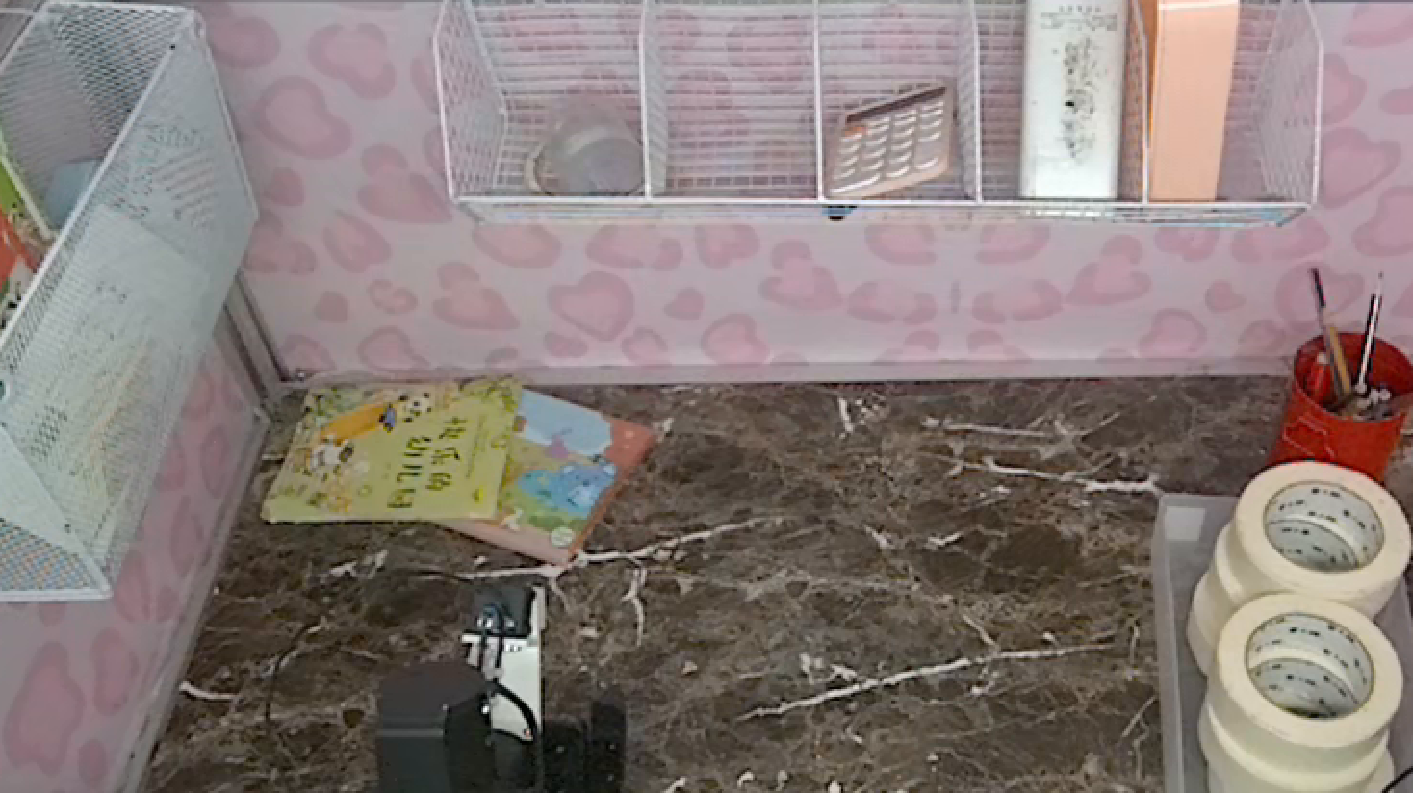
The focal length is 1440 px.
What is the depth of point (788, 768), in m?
1.00
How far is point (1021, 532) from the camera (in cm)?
113.1
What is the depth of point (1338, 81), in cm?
106.6
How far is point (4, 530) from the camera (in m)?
0.81
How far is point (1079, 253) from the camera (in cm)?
118.8
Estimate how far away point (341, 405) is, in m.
1.22
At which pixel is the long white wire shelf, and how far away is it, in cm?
(588, 60), 100.8 cm
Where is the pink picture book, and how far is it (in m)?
(568, 462), 1.162 m
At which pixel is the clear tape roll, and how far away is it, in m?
(568, 162), 0.950 m
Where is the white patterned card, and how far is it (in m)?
(1073, 145), 0.954 m
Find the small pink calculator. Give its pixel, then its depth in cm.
(898, 143), 95.8 cm
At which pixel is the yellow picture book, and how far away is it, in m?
(364, 451), 1.184 m
